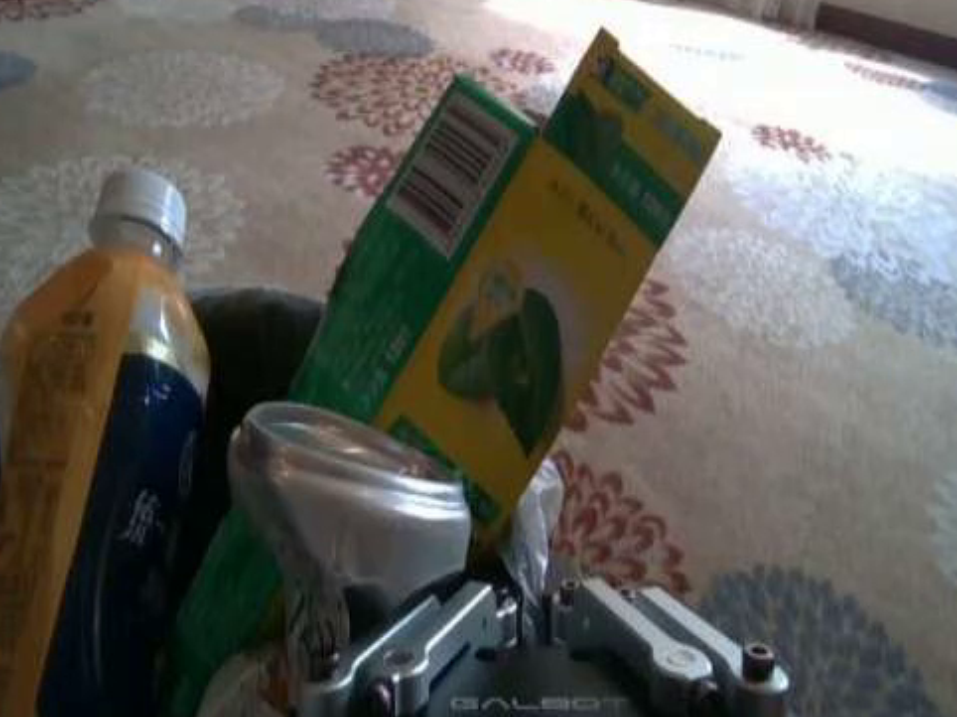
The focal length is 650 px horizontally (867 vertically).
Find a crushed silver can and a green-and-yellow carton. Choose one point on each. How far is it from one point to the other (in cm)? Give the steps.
Crushed silver can: at (352, 509), depth ≈ 13.6 cm
Green-and-yellow carton: at (503, 253), depth ≈ 16.4 cm
Difference in the image plane ≈ 5.5 cm
Depth difference = 16.4 - 13.6 = 2.8 cm
Distance = sqrt(difference in the image plane^2 + depth difference^2) = sqrt(5.5^2 + 2.8^2) = 6.2 cm
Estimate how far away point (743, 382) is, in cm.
95.6
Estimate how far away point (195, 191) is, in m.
1.143
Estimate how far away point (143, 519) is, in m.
0.178
